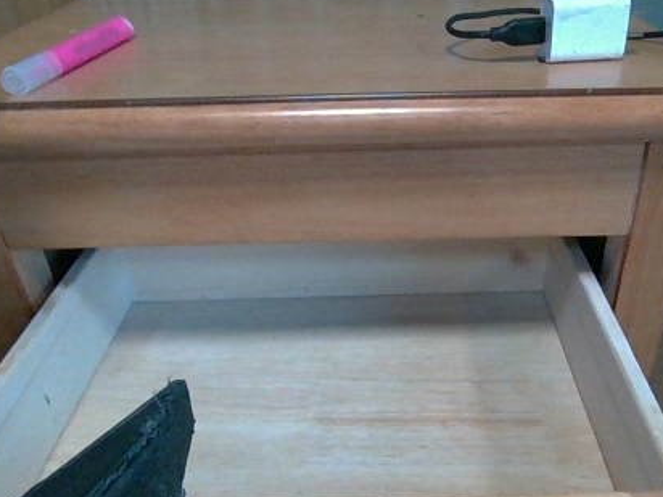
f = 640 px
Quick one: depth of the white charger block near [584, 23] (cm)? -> 36.0
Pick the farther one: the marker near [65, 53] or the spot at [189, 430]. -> marker near [65, 53]
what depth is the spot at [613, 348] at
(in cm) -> 34.7
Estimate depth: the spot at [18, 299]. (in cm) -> 42.2
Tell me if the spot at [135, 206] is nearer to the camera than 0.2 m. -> No
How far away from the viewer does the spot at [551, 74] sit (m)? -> 0.351
